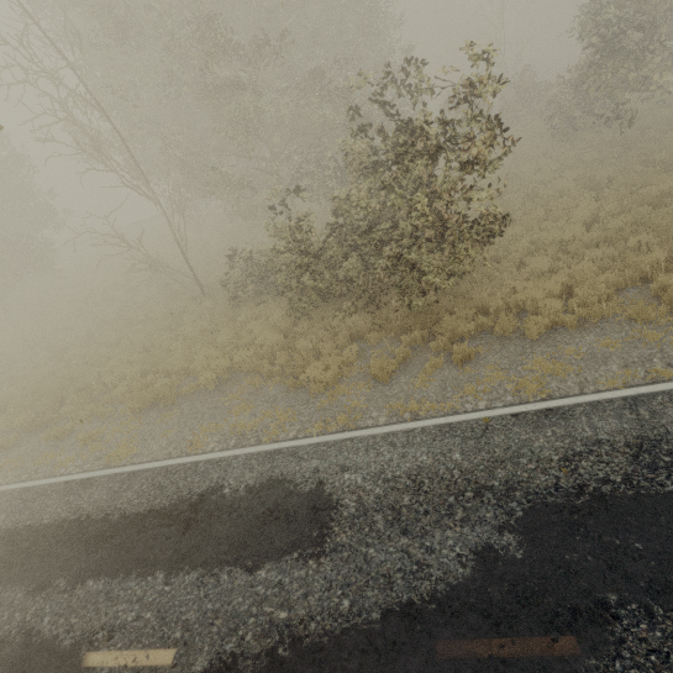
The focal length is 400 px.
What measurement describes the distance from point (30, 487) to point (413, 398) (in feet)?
30.8

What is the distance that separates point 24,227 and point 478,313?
94.9ft

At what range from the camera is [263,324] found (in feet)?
44.1

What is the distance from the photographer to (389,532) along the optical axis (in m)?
5.83

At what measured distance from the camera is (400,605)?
4977 millimetres

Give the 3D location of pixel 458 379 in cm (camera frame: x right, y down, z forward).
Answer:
(264, 94, 846)

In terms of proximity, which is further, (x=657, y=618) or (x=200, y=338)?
(x=200, y=338)

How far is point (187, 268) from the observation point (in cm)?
2122

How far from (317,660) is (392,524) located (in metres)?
1.91

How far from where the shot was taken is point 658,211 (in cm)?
1140

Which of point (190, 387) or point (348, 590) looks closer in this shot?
point (348, 590)

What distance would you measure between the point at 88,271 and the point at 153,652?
30.1 meters

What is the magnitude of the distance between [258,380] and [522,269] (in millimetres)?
8003

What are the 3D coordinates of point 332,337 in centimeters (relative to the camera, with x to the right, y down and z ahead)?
(-10, 5, 1167)

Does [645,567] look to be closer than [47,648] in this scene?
Yes

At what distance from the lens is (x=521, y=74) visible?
87.0 feet

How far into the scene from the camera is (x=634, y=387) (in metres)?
6.78

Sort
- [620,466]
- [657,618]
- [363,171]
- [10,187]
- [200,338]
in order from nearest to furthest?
[657,618] < [620,466] < [363,171] < [200,338] < [10,187]

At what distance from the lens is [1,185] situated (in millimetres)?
23569

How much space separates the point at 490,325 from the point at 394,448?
437 centimetres

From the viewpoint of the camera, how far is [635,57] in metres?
13.7

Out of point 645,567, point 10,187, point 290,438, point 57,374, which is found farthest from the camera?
point 10,187

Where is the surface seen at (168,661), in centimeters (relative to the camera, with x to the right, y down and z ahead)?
(-223, 432, 528)
